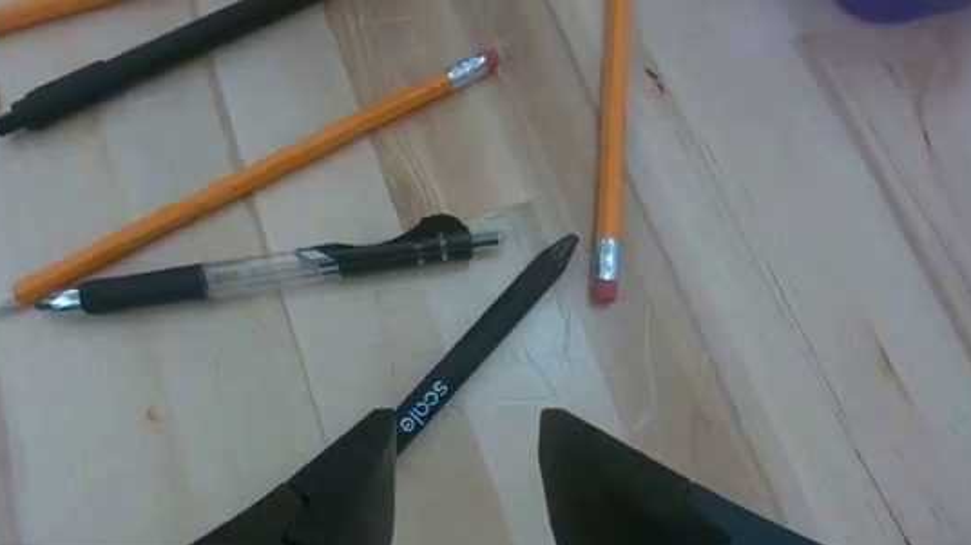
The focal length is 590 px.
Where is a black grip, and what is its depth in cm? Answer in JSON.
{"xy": [167, 286], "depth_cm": 18.0}
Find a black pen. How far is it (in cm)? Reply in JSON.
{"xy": [441, 241], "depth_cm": 18.2}
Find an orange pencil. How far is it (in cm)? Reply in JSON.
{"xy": [473, 69], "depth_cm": 20.0}
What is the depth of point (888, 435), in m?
0.176
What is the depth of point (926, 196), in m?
0.193
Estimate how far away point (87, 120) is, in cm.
20.1
